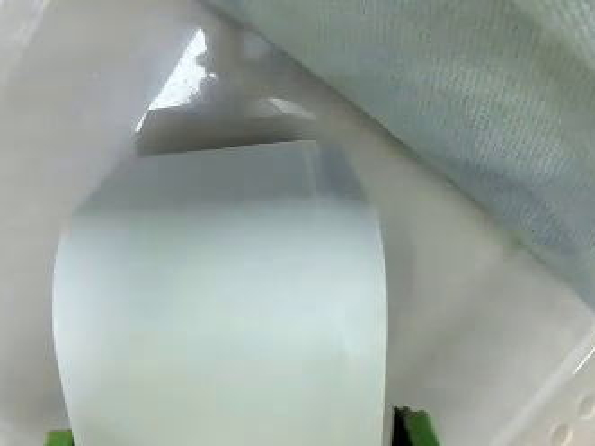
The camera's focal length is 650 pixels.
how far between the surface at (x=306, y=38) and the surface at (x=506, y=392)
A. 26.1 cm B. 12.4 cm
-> B.
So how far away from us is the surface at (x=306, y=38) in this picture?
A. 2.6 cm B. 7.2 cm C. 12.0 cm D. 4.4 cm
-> C.
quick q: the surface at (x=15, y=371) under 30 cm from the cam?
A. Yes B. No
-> A.
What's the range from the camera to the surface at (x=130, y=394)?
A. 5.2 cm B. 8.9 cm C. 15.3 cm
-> B.
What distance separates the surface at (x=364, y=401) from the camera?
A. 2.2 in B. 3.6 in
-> B.
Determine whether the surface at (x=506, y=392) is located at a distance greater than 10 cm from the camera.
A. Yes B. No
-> A.
